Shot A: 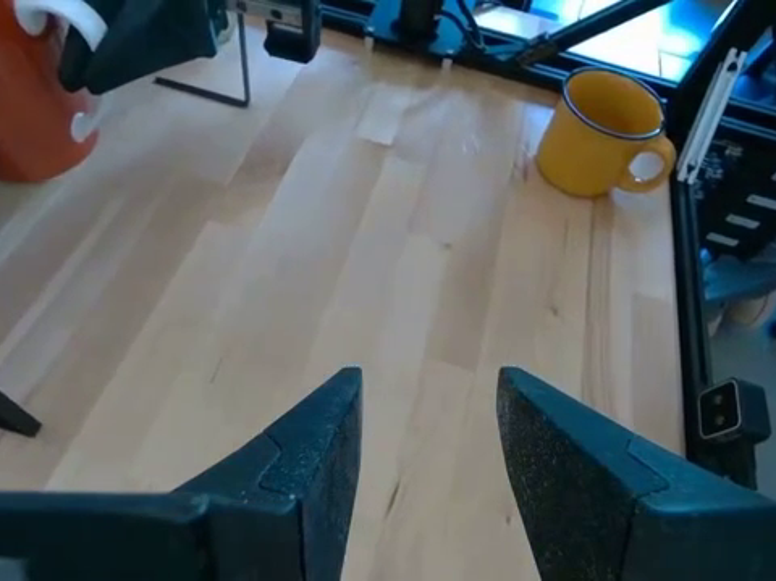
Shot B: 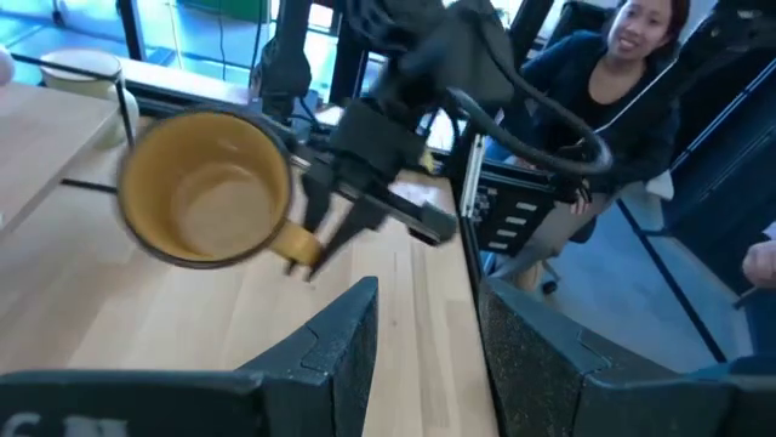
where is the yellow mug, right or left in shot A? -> Right
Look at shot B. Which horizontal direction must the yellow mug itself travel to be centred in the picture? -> Right
